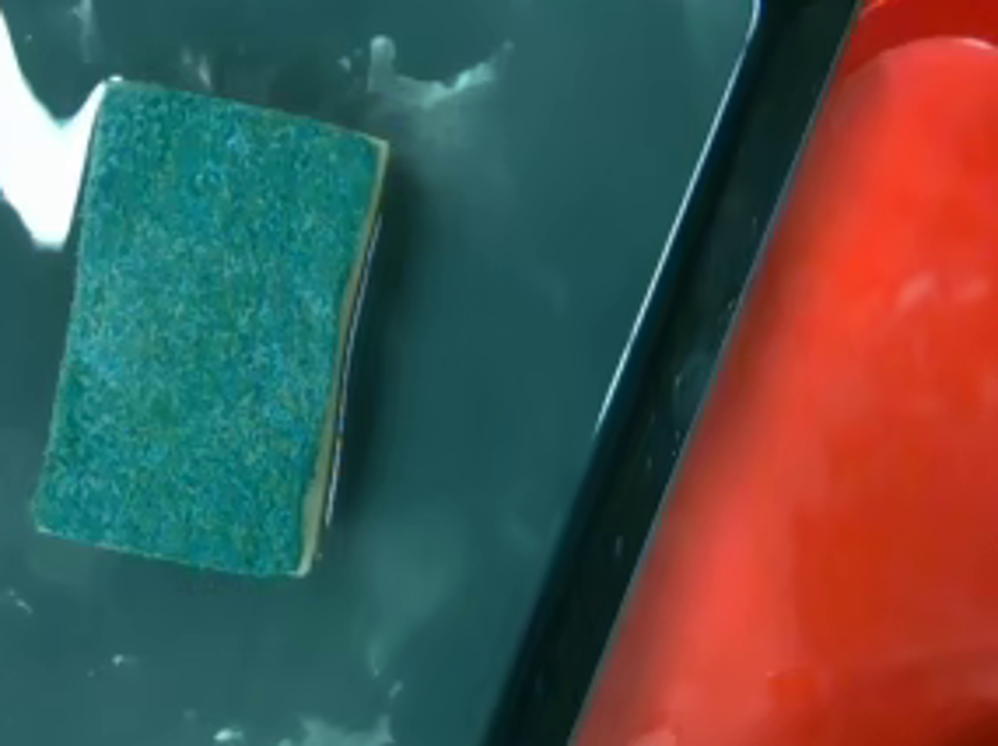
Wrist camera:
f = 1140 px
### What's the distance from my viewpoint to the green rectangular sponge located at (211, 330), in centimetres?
The camera is 21.8 centimetres from the green rectangular sponge located at (211, 330).

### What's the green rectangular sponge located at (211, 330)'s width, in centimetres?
5.4 centimetres wide.

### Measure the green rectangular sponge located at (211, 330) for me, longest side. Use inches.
It's 3.5 inches long.

